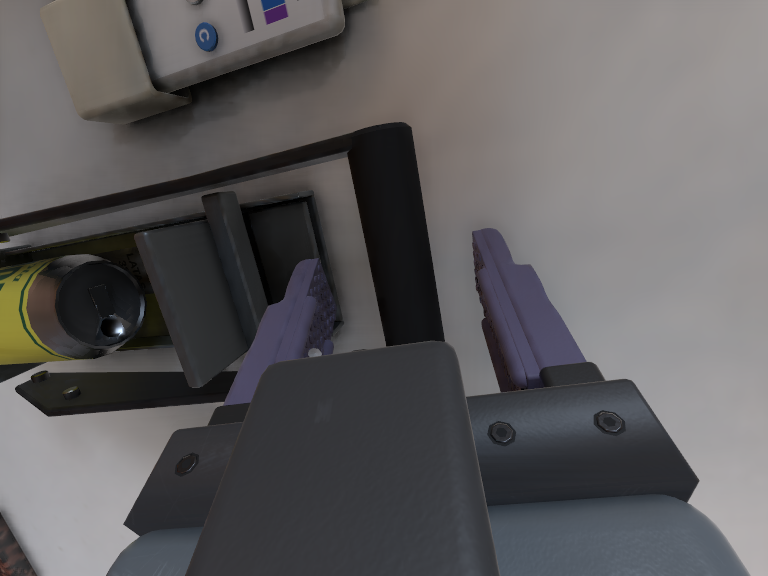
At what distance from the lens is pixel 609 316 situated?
0.641ft

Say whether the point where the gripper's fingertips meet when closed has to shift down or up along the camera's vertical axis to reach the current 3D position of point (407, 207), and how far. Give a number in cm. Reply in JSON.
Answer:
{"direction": "up", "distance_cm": 2.3}

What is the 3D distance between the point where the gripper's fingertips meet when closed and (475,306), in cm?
7.4

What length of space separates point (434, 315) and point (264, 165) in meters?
0.092

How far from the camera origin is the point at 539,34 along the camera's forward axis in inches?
6.54

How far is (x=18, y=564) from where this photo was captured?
45.3 centimetres

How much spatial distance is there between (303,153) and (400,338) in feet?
0.268

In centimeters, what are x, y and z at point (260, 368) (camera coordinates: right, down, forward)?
(-3.5, 2.3, 10.5)

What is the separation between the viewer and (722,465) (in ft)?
0.669

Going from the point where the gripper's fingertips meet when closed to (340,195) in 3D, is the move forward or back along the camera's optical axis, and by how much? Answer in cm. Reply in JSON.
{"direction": "forward", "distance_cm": 5.5}

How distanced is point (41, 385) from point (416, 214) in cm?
30.1

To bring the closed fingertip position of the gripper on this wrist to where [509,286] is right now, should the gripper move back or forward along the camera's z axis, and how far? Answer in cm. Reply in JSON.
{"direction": "back", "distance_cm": 4.7}

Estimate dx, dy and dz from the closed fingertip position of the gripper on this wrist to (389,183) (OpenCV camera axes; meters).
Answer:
(-0.005, -0.031, -0.026)

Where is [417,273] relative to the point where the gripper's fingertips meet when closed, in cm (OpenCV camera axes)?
(0.6, 0.1, -1.6)

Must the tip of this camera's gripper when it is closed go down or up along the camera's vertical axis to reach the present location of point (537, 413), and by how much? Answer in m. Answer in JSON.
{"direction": "down", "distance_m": 0.029}

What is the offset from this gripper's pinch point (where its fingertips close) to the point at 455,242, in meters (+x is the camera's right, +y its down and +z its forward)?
(0.033, -0.018, 0.046)

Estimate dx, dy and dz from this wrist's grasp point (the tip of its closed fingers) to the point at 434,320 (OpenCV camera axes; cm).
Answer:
(1.4, 2.0, -0.8)

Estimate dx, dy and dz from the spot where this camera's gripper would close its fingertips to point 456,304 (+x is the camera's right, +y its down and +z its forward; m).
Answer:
(0.036, 0.016, 0.057)

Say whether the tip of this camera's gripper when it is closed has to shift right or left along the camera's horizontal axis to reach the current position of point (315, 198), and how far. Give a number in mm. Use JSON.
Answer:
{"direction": "left", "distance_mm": 47}

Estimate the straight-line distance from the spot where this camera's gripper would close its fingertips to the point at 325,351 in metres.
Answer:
0.046
